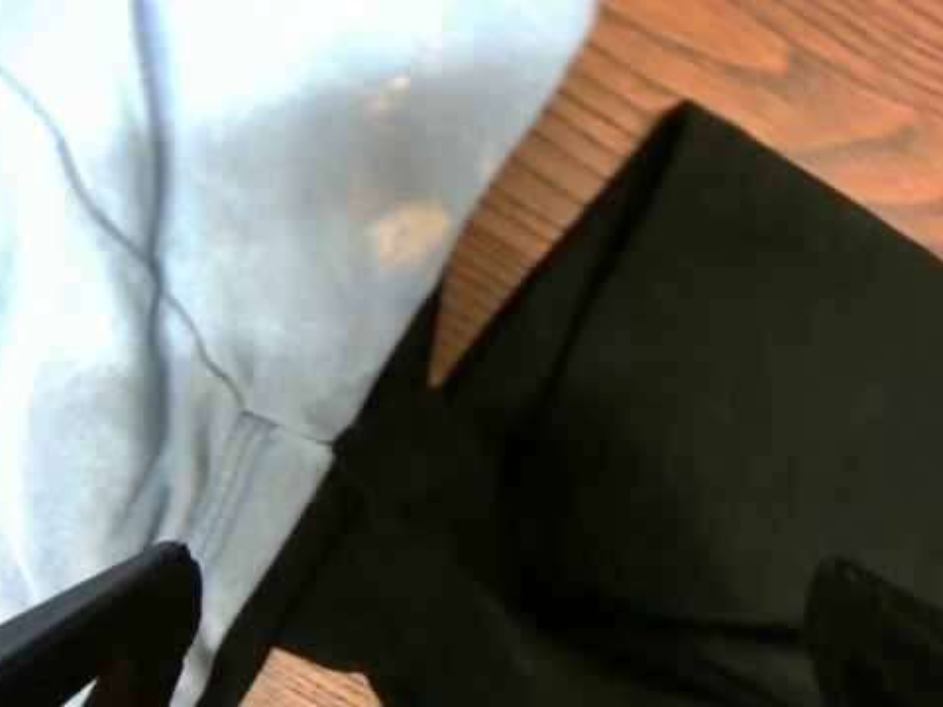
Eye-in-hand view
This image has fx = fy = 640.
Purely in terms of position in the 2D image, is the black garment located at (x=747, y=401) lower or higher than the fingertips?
The black garment located at (x=747, y=401) is higher in the 2D image.
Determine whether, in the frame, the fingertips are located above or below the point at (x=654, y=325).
The fingertips appear below the point at (x=654, y=325) in the frame.
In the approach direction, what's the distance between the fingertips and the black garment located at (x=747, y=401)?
I'd say 8.3 centimetres.
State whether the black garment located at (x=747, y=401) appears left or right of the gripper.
From what I can see, right.
